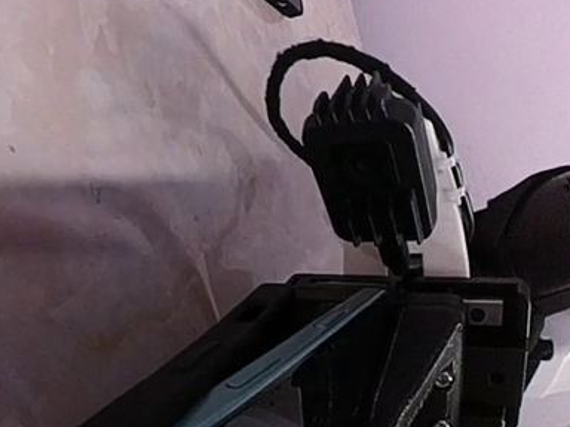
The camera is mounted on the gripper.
How far away from the viewer does the spot at <120, 193> sit?
a) 37.6 cm b) 177.0 cm c) 81.6 cm d) 17.4 cm
Answer: d
I want to know how far the spot at <499, 25> is from the camera.
a) 99.7 cm b) 46.8 cm c) 145.6 cm d) 68.3 cm
Answer: d
How distant is the spot at <499, 25> from the spot at <54, 245>?
a) 148.0 cm b) 305.3 cm c) 71.8 cm d) 34.8 cm
Answer: c
How far does the spot at <20, 408> lie from the point of view of this shot?
a) 5.7 cm b) 2.7 cm c) 24.5 cm d) 11.8 cm
Answer: d
Is the distance from the camera to the spot at <410, 21> smaller than the distance from the camera to the spot at <261, 169>?
a) No b) Yes
Answer: a
Give me the depth of the spot at <54, 245>.
a) 20.2 cm b) 14.0 cm c) 29.0 cm d) 41.7 cm
Answer: b
